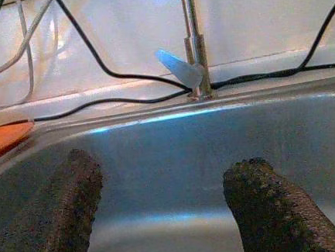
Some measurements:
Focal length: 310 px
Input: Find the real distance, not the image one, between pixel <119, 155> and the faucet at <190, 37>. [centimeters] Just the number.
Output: 18.6
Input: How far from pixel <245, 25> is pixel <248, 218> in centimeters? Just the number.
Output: 42.4
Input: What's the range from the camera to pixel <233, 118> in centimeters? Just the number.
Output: 40.5
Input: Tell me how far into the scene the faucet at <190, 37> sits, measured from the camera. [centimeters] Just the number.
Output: 42.3
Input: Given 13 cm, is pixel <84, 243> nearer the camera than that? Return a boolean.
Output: True
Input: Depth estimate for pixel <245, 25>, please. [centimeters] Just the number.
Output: 46.8
